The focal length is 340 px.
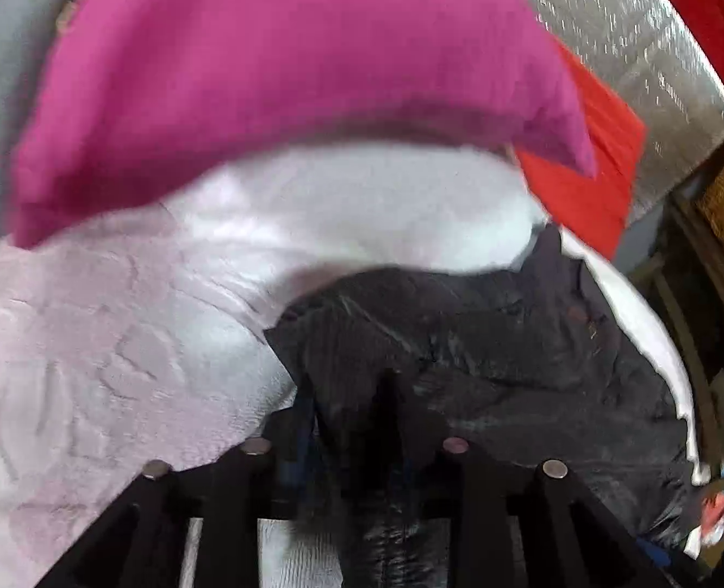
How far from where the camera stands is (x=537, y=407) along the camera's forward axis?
177mm

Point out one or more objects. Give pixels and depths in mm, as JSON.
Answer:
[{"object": "white-covered bed", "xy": [78, 358], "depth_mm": 108}]

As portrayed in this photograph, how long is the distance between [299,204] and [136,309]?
4.96 inches

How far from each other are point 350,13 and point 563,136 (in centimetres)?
18.2

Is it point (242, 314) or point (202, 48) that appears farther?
point (242, 314)

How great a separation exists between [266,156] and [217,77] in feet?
0.423

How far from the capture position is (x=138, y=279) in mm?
145

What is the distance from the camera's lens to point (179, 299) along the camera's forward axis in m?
0.150

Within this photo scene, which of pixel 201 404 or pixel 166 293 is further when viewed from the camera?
pixel 166 293

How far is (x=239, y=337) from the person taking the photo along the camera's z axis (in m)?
0.150

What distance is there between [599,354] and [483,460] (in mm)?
249

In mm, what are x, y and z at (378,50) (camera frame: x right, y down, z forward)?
(7, -88, 98)

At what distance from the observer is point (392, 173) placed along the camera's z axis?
22.6cm

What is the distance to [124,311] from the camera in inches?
5.19

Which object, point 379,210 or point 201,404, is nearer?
point 201,404

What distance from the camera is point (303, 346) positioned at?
126mm

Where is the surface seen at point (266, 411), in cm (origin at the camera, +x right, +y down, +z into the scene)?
(-4.1, 5.1, 13.4)

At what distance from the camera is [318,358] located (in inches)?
4.80
